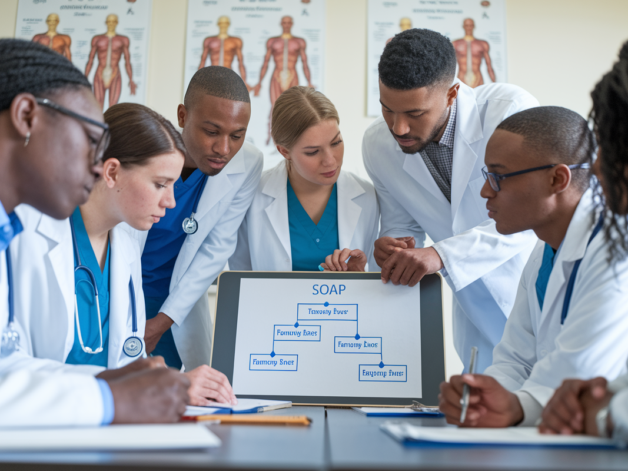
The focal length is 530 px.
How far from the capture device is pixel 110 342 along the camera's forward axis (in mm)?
1385

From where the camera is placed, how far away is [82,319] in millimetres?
1337

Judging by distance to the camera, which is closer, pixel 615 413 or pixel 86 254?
pixel 615 413

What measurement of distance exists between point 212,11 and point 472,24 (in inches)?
60.4

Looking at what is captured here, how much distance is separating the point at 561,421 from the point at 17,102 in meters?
1.04

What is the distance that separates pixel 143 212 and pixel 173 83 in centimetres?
185

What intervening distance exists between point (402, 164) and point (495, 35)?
1.62 m

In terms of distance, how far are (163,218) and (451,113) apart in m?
1.10

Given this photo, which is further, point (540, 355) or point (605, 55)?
point (605, 55)

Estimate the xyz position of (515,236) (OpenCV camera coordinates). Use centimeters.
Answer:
(66, 0, 174)

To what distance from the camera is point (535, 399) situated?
3.36 ft

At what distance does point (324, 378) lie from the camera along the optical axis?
1433 millimetres

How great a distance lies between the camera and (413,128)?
1.77 m

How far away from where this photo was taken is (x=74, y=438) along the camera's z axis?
611 millimetres

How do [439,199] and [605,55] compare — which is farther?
[605,55]

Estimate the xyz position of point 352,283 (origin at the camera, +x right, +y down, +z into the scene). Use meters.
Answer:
(0.11, 0.14, 1.56)

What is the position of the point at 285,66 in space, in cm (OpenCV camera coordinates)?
(-16, -98, 309)

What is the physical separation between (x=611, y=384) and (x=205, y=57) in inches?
111

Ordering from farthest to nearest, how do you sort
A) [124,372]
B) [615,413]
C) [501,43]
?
[501,43] → [124,372] → [615,413]

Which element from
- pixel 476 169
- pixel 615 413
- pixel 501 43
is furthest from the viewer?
pixel 501 43

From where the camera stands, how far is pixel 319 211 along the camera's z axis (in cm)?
204

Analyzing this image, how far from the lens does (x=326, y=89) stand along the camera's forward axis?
309cm

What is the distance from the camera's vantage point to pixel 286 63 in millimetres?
3089
